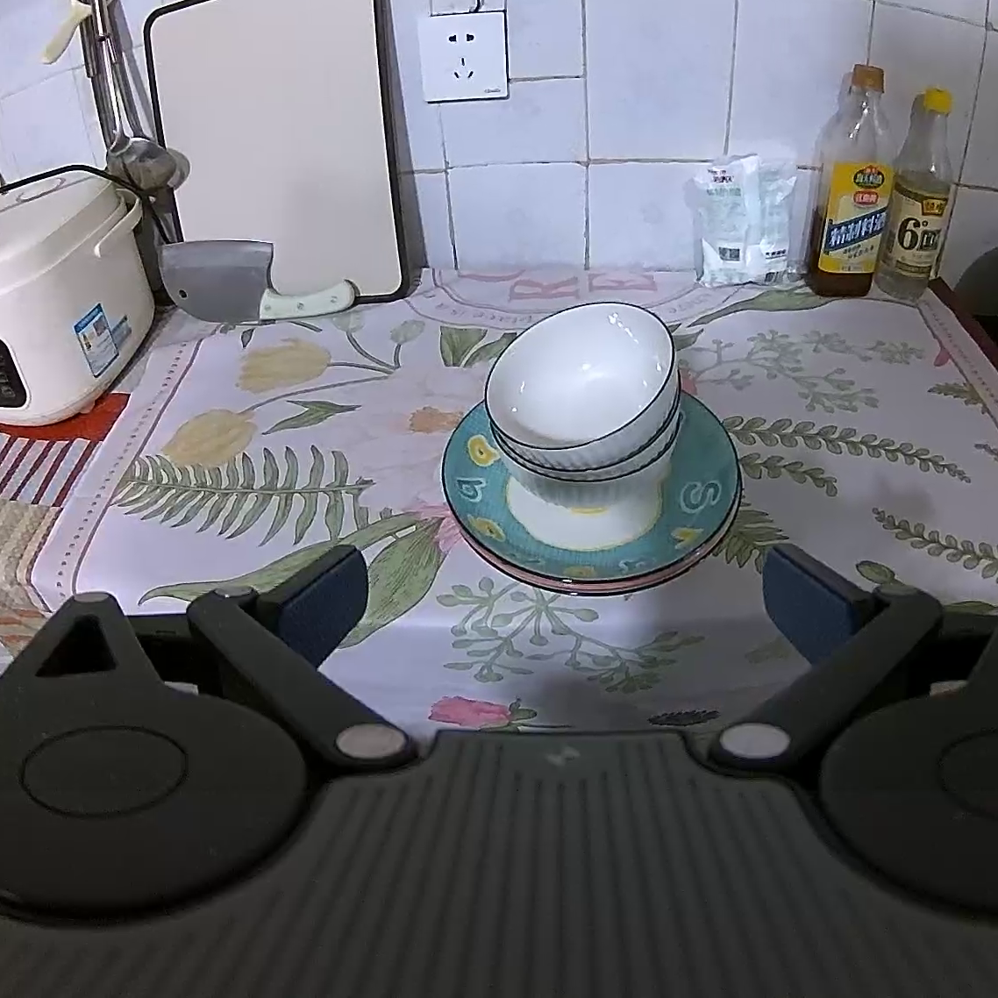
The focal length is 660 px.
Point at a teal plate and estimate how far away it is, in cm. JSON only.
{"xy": [694, 513], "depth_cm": 42.4}
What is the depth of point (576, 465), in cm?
37.0
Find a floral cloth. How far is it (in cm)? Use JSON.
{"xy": [889, 453], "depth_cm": 49.6}
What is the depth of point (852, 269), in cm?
66.6
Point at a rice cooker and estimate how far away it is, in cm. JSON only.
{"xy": [41, 295], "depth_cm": 46.6}
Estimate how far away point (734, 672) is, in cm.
43.3
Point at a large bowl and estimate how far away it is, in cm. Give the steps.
Position in the image: (582, 390)
Edges: (485, 401), (677, 374)
Apparent size = √((677 - 485)² + (401 - 374)²) = 194 px
True size ≈ 11.7 cm
Distance = focal length · true size / apparent size = 660 · 11.7 / 194 = 39.8 cm
